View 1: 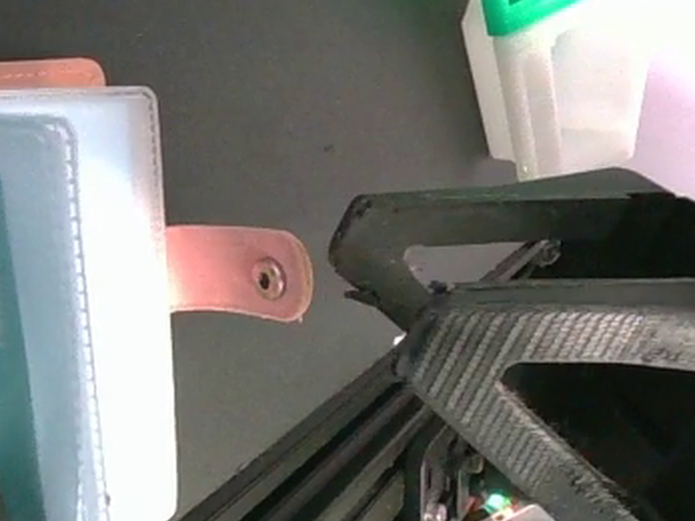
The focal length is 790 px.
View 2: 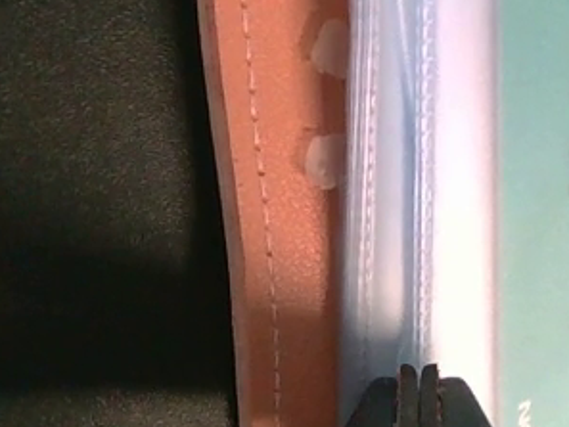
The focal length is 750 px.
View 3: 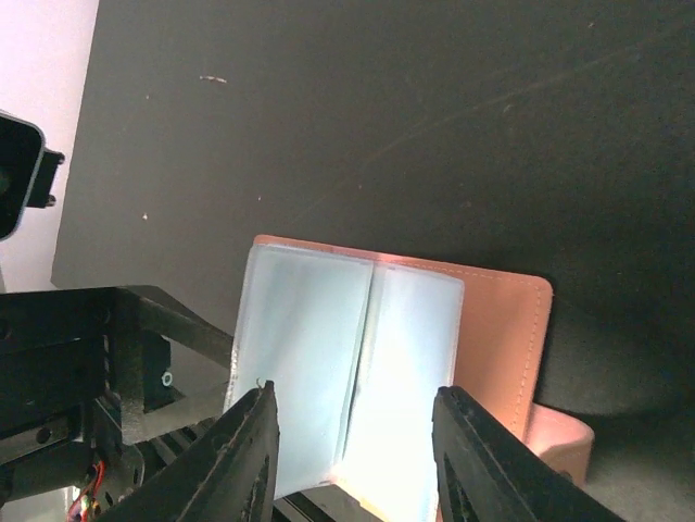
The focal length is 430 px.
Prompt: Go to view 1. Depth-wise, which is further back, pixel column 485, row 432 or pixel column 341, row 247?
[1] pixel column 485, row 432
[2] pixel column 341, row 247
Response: [2]

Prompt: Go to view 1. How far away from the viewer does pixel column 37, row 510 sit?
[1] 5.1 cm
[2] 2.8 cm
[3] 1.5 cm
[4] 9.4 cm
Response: [4]

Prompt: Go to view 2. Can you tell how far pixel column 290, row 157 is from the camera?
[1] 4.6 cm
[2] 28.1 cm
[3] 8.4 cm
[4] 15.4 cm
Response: [3]

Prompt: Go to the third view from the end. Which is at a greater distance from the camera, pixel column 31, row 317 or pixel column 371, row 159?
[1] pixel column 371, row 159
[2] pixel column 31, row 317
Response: [1]

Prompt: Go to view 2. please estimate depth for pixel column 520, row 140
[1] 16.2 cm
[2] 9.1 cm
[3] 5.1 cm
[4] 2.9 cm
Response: [2]

